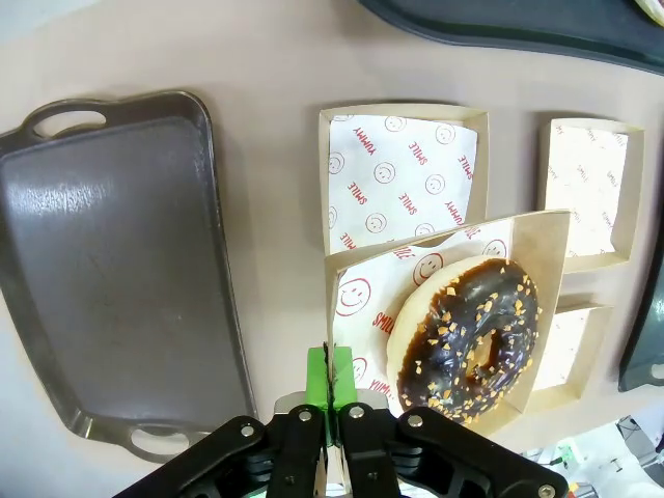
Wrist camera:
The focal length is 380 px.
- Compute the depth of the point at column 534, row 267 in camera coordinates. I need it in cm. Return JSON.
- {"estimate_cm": 16.7}
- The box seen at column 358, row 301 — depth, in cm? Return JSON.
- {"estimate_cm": 14.0}
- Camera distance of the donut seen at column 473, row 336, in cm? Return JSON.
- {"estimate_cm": 14.8}
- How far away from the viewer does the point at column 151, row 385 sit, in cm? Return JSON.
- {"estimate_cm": 37.4}
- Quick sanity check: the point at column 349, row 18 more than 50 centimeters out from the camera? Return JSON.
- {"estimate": false}
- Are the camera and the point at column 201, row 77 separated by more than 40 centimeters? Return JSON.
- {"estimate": false}
